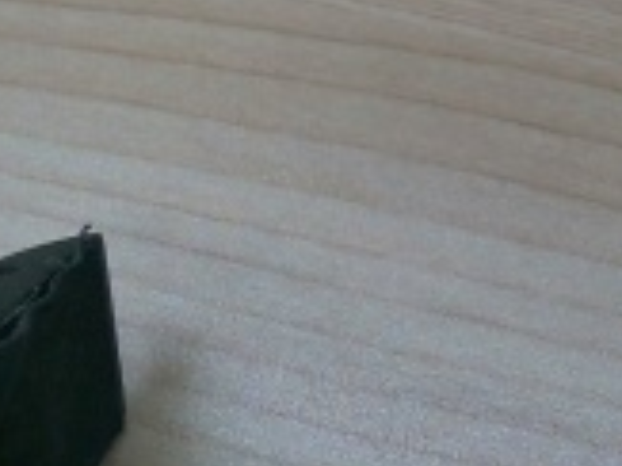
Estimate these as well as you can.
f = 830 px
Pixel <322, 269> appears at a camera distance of 11 centimetres.
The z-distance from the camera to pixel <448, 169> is 11 centimetres.
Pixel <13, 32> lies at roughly 13 centimetres from the camera.
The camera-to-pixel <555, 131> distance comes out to 11 centimetres.
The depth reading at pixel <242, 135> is 12 centimetres.
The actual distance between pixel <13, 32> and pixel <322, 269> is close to 6 centimetres.
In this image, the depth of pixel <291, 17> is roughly 12 centimetres.
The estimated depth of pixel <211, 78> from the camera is 12 centimetres.
